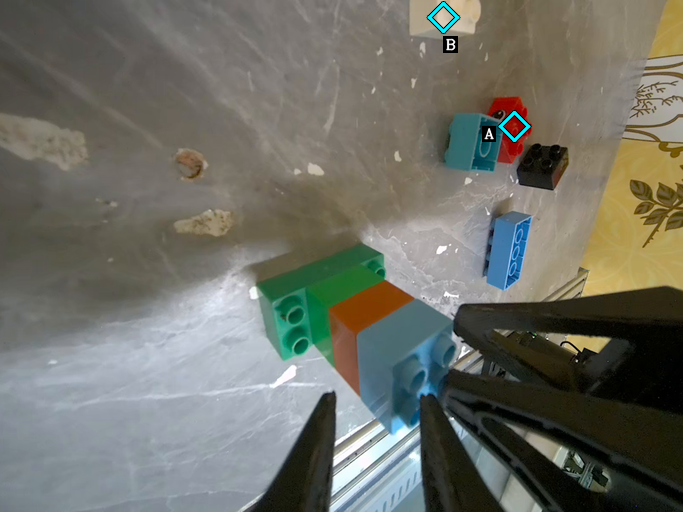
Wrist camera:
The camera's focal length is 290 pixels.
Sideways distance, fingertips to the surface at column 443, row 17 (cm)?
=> 3.3 right
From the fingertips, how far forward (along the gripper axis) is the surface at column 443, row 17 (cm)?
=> 10.6
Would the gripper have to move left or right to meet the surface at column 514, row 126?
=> right
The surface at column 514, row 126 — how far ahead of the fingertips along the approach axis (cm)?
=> 15.8
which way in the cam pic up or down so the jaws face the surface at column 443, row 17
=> up
